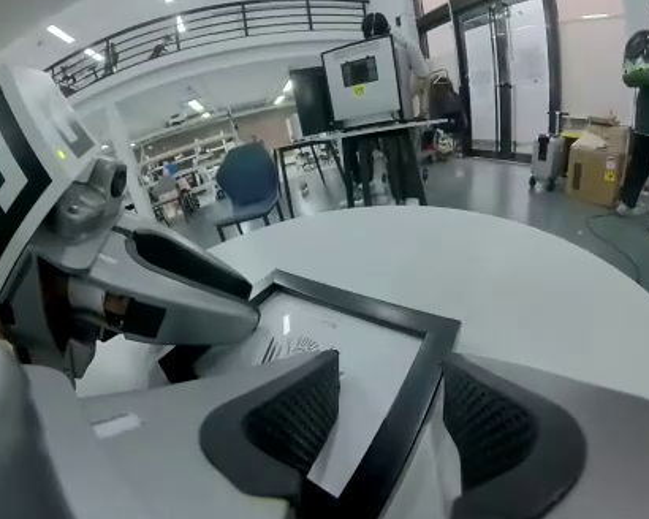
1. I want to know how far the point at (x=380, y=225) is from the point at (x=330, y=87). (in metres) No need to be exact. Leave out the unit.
1.31
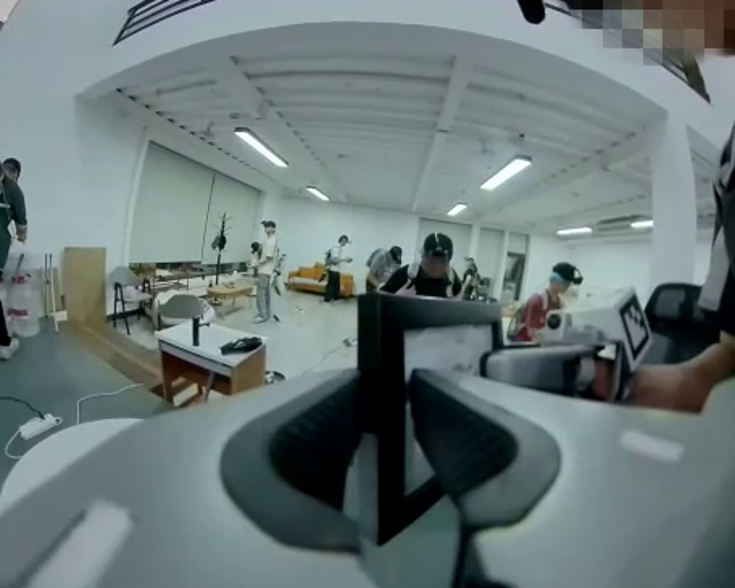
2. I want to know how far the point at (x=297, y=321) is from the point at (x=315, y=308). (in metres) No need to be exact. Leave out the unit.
0.94
